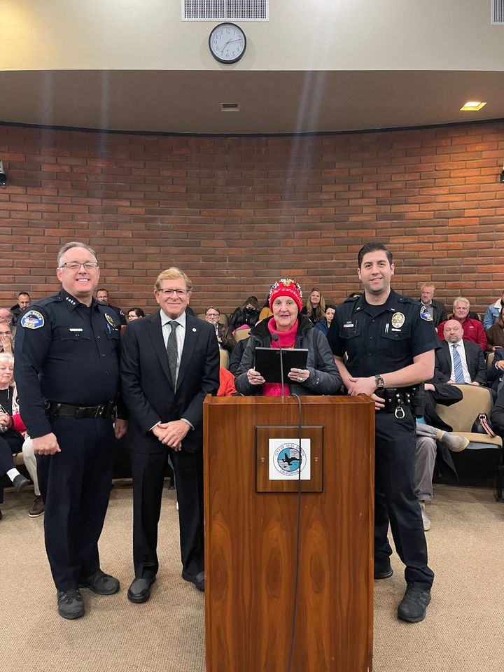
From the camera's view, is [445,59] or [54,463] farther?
[445,59]

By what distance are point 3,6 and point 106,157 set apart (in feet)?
7.09

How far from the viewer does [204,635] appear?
6.85 feet

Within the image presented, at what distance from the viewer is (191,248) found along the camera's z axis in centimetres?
719

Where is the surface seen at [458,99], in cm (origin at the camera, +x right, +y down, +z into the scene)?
(251, -288, 594)

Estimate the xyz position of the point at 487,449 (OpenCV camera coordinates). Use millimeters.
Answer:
(1685, 809, 3500)

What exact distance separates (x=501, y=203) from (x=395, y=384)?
5.76m

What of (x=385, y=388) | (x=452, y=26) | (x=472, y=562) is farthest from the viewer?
(x=452, y=26)

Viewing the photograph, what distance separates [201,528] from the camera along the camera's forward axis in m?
2.45

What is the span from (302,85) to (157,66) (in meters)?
1.63

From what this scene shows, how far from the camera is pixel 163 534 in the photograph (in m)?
3.11

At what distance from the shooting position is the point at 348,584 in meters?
1.57

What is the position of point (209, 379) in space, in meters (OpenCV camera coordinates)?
(-0.21, 0.22, 2.41)

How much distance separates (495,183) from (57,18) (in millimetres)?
5729

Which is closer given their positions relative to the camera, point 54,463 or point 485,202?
point 54,463

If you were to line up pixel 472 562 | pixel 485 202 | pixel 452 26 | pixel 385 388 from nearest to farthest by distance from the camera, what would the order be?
pixel 385 388 < pixel 472 562 < pixel 452 26 < pixel 485 202

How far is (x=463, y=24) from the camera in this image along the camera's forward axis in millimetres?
5133

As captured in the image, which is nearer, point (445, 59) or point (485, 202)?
point (445, 59)

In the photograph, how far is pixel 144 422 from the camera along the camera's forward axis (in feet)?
7.42

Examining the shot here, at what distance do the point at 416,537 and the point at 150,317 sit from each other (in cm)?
160

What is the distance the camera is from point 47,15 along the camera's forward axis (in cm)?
505

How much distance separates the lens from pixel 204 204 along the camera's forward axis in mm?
7145

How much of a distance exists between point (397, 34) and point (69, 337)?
4.94 metres
